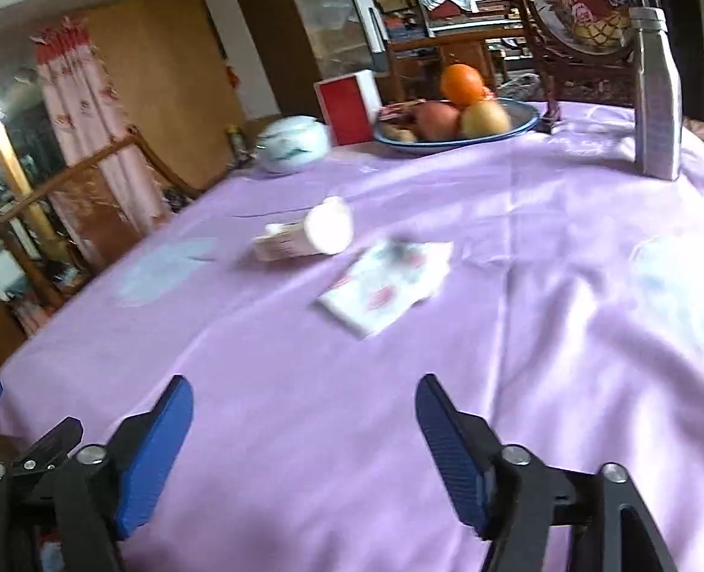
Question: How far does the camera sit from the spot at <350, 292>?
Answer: Approximately 30.0cm.

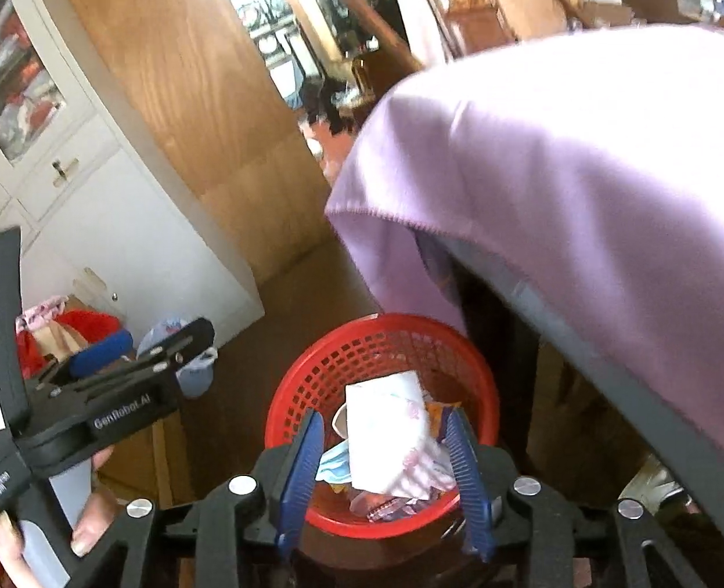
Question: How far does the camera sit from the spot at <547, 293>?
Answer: Approximately 14.1cm.

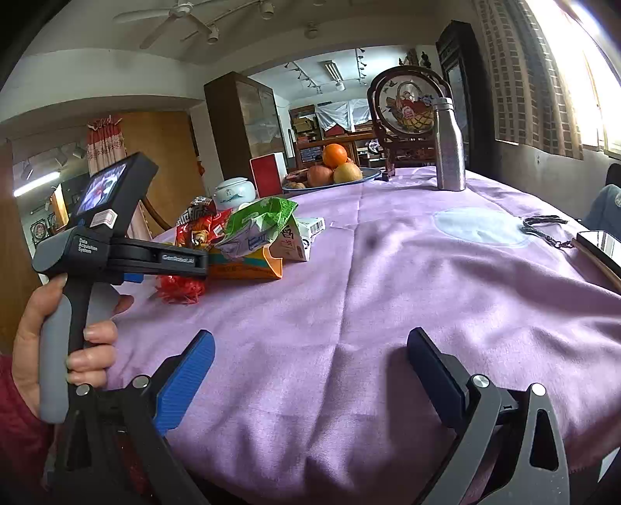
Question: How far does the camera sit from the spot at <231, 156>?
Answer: Approximately 238.2cm.

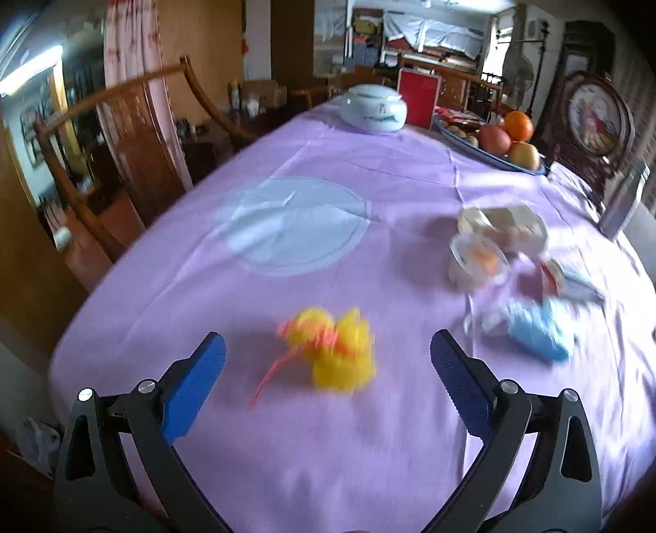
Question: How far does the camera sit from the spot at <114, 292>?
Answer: Approximately 16.3cm.

